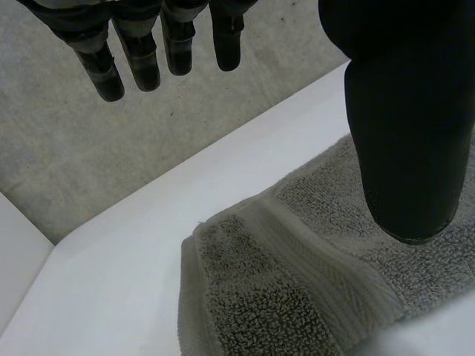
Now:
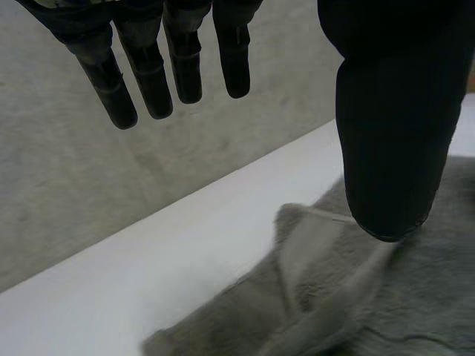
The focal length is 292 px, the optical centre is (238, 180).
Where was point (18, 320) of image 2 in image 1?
[193, 182]
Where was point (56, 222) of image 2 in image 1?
[196, 116]
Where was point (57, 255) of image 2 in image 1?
[199, 144]
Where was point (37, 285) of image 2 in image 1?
[192, 164]
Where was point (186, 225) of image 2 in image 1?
[313, 108]
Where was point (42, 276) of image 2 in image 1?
[193, 159]
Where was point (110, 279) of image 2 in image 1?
[258, 151]
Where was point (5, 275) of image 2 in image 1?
[166, 159]
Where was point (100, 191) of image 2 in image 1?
[227, 87]
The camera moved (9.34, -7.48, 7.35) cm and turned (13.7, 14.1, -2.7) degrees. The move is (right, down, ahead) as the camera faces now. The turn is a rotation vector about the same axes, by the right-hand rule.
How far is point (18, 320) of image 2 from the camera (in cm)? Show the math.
Match in image 1: (193, 182)
Lens distortion: small
Without the rotation = (193, 182) rotated by (-13.7, -14.1, 2.7) degrees = (110, 252)
Parallax in x = 110 - 18 = 92 px
Pixels from centre = 110 - 238 = -128 px
Depth = (focal length * move right - pixels from centre * move ahead) / parallax = (292 * 9.34 - (-128) * 7.35) / 92 = (2727.28 - (-940.8)) / 92 = 3668.08 / 92 = 39.9 cm
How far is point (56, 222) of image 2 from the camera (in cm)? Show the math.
Match in image 1: (196, 116)
Lens distortion: small
Without the rotation = (196, 116) rotated by (-13.7, -14.1, 2.7) degrees = (122, 182)
Parallax in x = 122 - 56 = 66 px
Pixels from centre = 122 - 238 = -116 px
Depth = (focal length * move right - pixels from centre * move ahead) / parallax = (292 * 9.34 - (-116) * 7.35) / 66 = (2727.28 - (-852.6)) / 66 = 3579.88 / 66 = 54.2 cm
